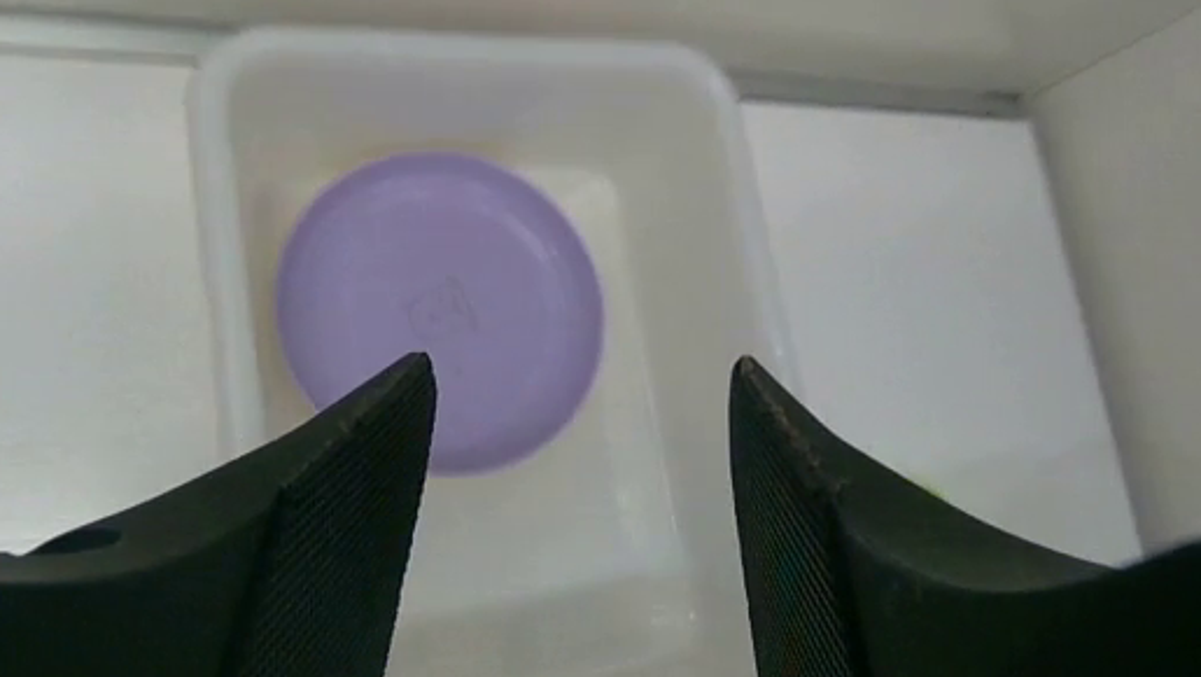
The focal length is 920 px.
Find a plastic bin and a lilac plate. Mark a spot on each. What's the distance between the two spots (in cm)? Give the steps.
Plastic bin: at (570, 661), depth ~ 55.2 cm
Lilac plate: at (430, 253), depth ~ 56.9 cm
Offset in the image plane ~ 26.2 cm
Depth offset = 56.9 - 55.2 = 1.7 cm
Straight-line distance = sqrt(offset in the image plane**2 + depth offset**2) = sqrt(26.2**2 + 1.7**2) = 26.3 cm
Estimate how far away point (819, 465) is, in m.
0.096
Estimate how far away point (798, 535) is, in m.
0.090
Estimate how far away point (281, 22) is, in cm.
58.3
